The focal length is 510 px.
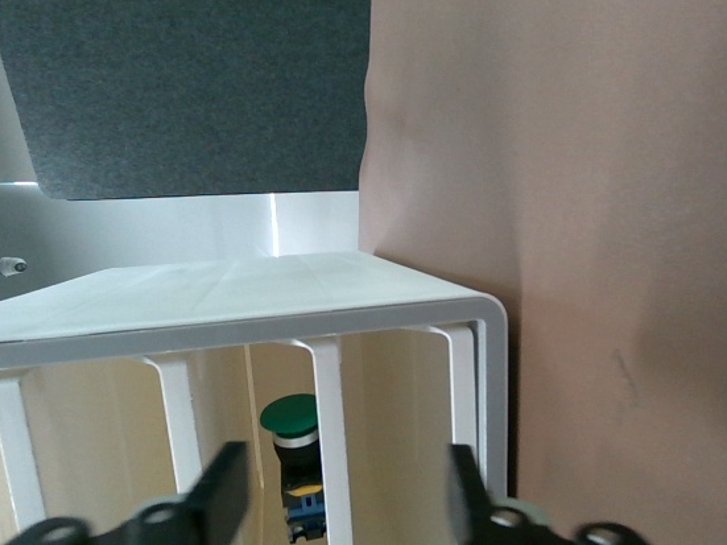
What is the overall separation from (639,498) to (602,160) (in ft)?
0.37

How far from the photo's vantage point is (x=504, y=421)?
9.82 inches

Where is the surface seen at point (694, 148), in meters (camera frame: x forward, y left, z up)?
(0.135, -0.089, 0.033)

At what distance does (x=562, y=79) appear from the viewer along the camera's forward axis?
7.71 inches

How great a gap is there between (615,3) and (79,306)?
0.28 metres

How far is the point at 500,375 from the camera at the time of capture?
0.24m

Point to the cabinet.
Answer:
(215, 297)

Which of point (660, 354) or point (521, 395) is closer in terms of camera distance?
point (660, 354)

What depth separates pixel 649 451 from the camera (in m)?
0.16

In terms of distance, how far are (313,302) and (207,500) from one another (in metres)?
0.13

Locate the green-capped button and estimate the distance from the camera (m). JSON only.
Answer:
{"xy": [290, 425], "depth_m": 0.277}

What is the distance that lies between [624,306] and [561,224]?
47mm

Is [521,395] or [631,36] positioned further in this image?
[521,395]

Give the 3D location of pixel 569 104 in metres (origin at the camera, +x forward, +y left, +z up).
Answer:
(0.193, -0.078, 0.063)

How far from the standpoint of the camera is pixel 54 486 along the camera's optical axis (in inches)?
9.12

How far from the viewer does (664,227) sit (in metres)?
0.15

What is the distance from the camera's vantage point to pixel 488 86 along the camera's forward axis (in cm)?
26.3

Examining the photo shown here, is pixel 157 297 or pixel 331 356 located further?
pixel 157 297

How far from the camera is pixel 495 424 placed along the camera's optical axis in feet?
0.81
